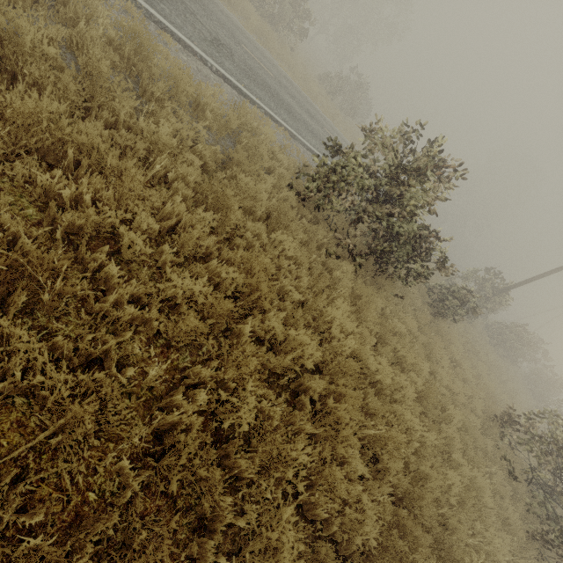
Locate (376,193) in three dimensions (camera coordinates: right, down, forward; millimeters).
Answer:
(2392, -2214, 7121)

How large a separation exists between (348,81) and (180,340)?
31.0 m

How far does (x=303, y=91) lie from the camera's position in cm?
1733

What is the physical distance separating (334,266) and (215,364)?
4346 mm

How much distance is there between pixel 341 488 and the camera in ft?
11.7

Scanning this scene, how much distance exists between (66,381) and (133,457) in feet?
2.84

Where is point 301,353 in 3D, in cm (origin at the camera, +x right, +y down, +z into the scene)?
(29, 105, 412)

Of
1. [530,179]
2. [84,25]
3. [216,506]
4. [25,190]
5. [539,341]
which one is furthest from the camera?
[530,179]

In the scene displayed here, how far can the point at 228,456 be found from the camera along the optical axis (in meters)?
2.85

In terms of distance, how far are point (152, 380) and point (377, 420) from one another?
13.2 feet

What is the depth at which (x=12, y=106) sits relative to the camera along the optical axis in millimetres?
2639

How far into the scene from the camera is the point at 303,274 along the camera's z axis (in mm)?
5609

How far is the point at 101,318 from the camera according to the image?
2793 mm

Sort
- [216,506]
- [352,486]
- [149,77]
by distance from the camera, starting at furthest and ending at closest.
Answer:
[149,77] > [352,486] > [216,506]

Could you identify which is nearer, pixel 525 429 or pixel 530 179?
pixel 525 429

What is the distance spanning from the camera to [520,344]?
72.2 feet

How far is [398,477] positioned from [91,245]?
5.27 metres

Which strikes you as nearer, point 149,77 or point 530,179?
point 149,77

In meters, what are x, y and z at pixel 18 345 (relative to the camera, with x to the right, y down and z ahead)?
(-1.81, 0.44, 1.93)

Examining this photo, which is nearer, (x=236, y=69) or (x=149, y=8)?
(x=149, y=8)

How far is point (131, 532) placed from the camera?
2.05 meters

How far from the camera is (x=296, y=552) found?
2234mm

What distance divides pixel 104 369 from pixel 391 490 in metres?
4.39
